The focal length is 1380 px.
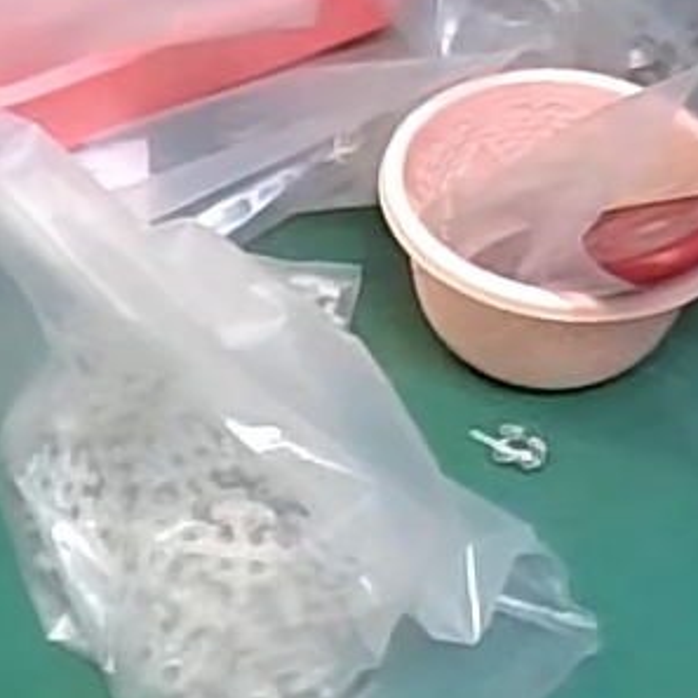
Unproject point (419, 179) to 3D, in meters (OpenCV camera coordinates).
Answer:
(0.032, -0.078, 0.641)

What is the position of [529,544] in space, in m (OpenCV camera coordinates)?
(0.072, 0.078, 0.569)

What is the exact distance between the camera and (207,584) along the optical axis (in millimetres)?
512

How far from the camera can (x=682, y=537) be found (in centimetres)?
58.5

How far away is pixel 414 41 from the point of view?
2.375 feet

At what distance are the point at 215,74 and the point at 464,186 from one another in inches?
6.21

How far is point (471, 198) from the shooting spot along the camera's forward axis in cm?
64.3

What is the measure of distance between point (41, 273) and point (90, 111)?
16.7cm

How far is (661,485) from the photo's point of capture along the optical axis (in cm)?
60.1

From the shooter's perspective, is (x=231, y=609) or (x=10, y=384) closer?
(x=231, y=609)

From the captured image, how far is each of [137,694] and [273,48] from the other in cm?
36.3

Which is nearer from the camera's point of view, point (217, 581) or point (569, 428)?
point (217, 581)

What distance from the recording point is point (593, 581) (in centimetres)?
56.8

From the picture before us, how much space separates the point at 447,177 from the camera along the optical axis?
64.7cm

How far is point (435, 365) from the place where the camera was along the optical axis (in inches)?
25.10

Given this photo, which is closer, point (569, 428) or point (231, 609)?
point (231, 609)

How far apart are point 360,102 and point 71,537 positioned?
318mm

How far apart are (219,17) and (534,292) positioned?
0.251 m

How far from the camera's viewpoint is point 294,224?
0.699 metres

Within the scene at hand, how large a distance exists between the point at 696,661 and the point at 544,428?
119 millimetres

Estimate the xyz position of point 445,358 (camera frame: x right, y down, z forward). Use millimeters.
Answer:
(44, 4, 640)
